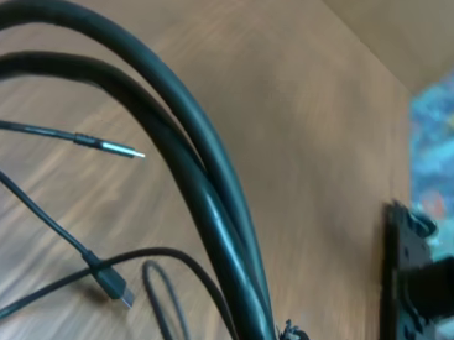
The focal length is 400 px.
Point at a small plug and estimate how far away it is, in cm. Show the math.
Location: (111, 281)
Edge pixels: (82, 254), (131, 303)
Size in pixels = √((131 - 82)² + (303 - 254)²) = 69 px
True size ≈ 4.8 cm
Distance = focal length · true size / size in pixels = 400 · 4.8 / 69 = 27.8 cm
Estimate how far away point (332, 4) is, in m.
0.788
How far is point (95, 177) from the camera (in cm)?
31.2
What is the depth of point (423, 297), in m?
0.435
